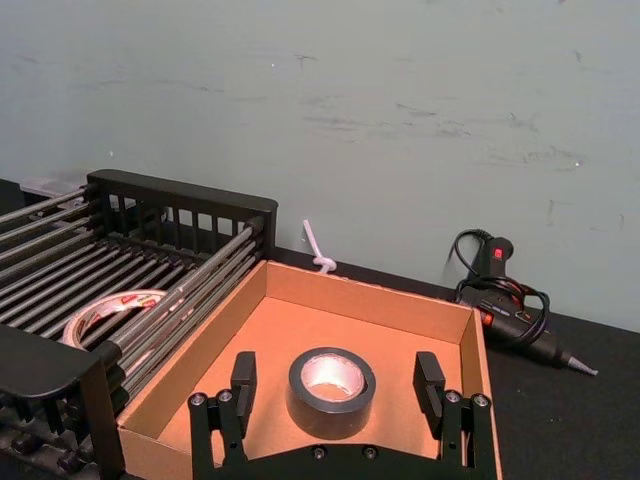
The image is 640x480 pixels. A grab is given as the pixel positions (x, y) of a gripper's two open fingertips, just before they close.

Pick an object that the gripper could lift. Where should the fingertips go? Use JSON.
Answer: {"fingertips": [[273, 390], [387, 407]]}

